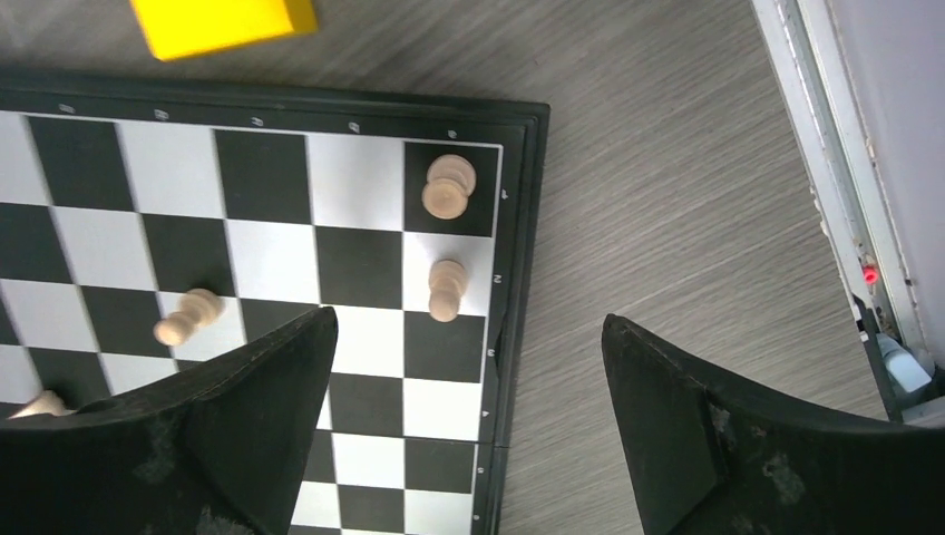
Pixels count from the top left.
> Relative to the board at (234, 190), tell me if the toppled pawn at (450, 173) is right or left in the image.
right
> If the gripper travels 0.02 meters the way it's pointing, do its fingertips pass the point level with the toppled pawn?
No
